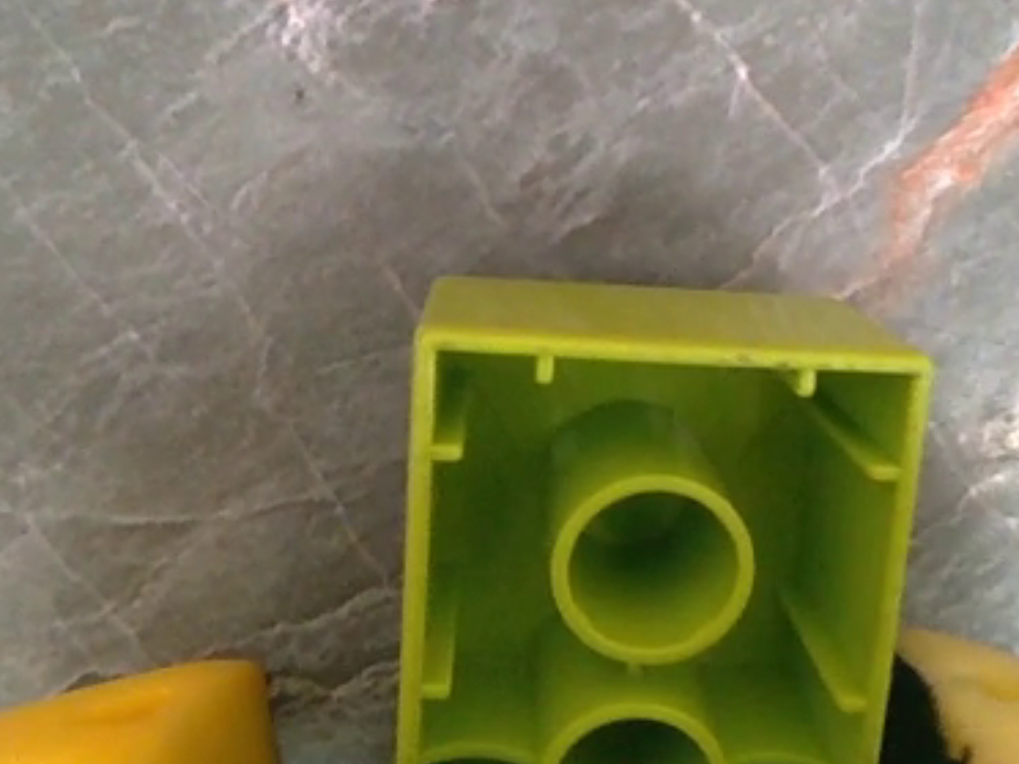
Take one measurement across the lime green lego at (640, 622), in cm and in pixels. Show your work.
Real size ≈ 3.2 cm
Opposite edges: (405, 611), (895, 635)
Apparent size = √((895 − 405)² + (635 − 611)²) = 491 px
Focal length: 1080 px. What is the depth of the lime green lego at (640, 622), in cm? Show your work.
Distance from the camera = focal length × real size ÷ apparent size = 1080 × 3.2 ÷ 491 = 7.0 cm
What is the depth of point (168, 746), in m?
0.075
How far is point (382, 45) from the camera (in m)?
0.083
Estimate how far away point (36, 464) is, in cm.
8.8
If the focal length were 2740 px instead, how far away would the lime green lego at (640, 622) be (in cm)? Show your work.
Distance from the camera = focal length × real size ÷ apparent size = 2740 × 3.2 ÷ 491 = 17.9 cm
